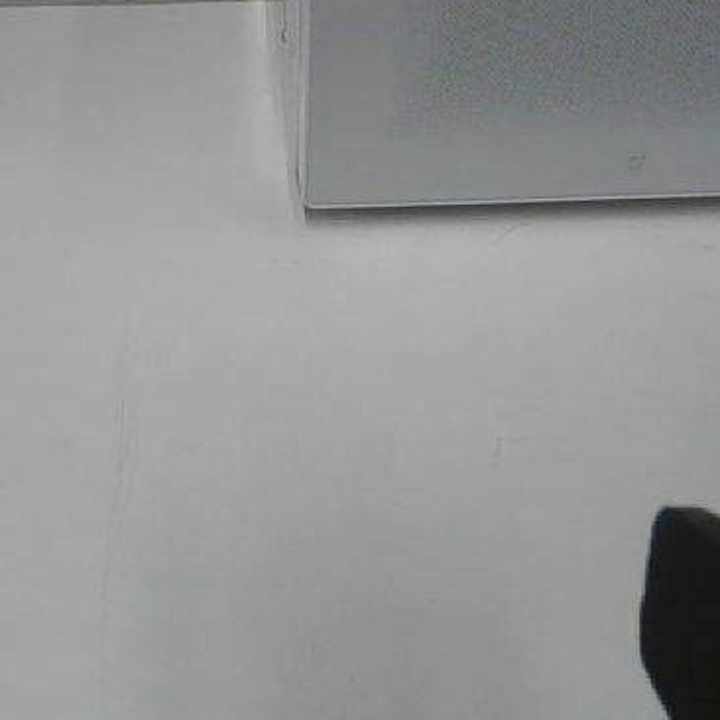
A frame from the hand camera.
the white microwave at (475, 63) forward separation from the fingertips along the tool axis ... 38 centimeters
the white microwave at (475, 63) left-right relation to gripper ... right
